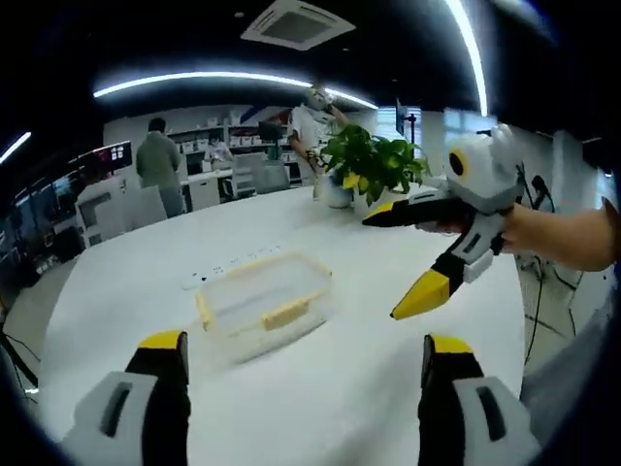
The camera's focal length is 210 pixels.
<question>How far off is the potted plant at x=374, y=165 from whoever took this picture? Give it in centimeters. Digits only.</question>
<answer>58</answer>
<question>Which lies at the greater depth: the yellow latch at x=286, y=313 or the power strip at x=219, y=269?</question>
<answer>power strip</answer>
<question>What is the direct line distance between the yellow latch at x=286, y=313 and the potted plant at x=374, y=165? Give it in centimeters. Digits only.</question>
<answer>53</answer>
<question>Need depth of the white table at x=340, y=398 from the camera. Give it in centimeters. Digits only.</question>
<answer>18</answer>
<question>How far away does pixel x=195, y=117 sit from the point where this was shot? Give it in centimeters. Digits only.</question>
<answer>422</answer>
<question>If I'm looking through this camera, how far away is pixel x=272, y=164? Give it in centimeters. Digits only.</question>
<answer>268</answer>
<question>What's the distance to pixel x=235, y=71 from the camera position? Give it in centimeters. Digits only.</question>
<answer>280</answer>
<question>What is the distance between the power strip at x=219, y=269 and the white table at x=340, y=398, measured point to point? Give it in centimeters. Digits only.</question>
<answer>36</answer>
